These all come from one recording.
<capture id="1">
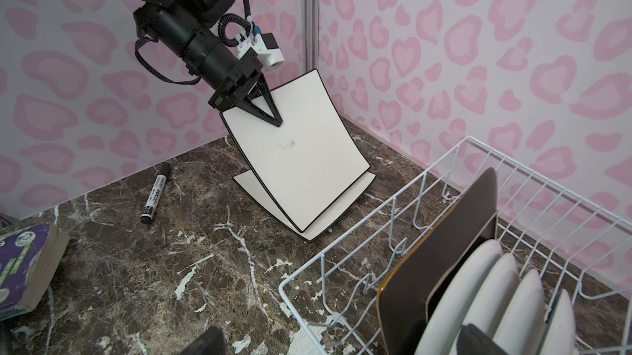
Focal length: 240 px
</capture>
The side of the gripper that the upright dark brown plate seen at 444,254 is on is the right.
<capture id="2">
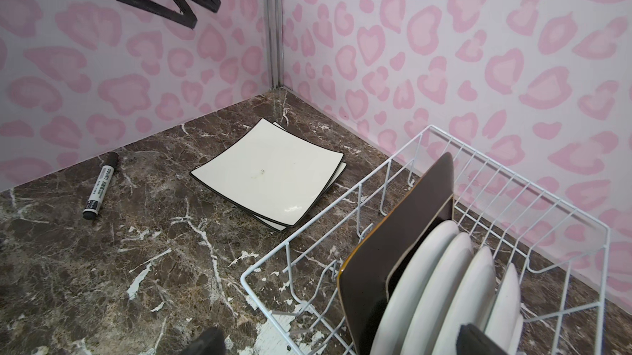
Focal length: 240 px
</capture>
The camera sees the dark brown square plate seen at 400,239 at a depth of 8 in.
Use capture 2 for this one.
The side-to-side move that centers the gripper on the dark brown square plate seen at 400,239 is 2 in right.
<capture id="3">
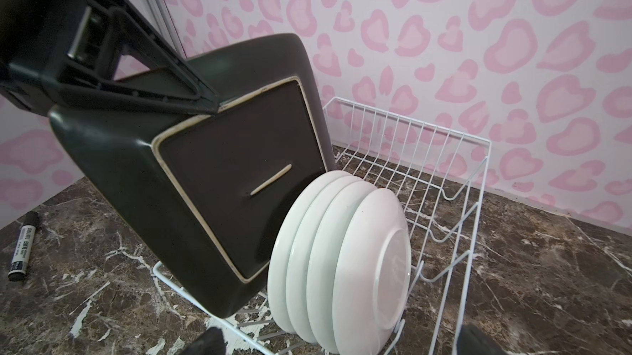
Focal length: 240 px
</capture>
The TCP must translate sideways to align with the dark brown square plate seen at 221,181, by 4 in left.
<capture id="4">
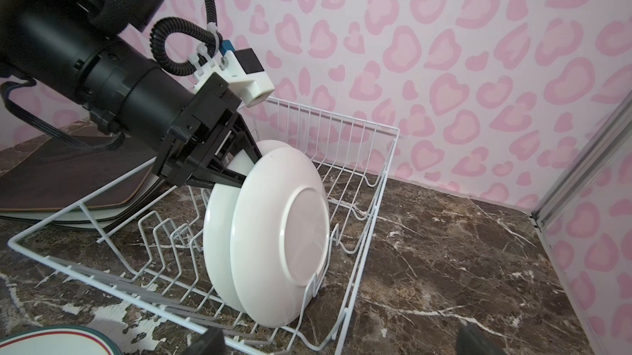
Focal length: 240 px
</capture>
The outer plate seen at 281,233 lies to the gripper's left.
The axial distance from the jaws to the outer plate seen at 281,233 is 6 in.
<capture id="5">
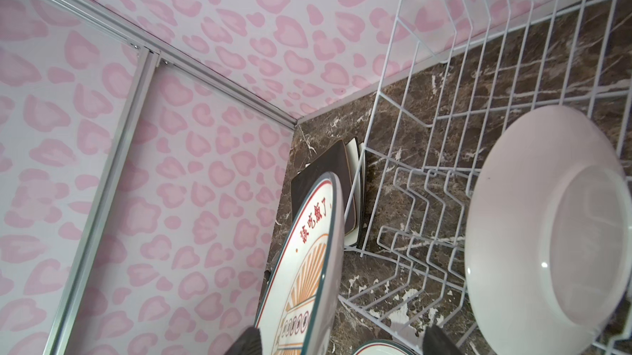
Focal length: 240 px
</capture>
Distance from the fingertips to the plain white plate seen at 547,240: 6 in.
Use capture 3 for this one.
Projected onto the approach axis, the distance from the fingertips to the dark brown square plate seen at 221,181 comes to 5 in.
